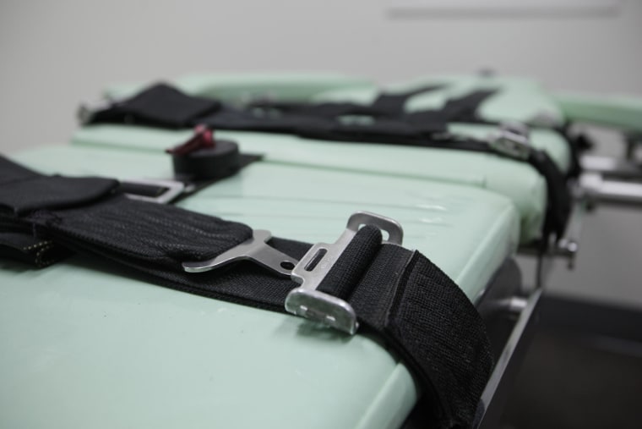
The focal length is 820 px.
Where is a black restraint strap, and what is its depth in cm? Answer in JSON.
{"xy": [367, 133], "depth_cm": 77.7}
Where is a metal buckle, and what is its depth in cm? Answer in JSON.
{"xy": [306, 269], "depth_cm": 51.3}
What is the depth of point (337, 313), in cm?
47.5
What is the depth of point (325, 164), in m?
0.721
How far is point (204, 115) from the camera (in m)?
0.878
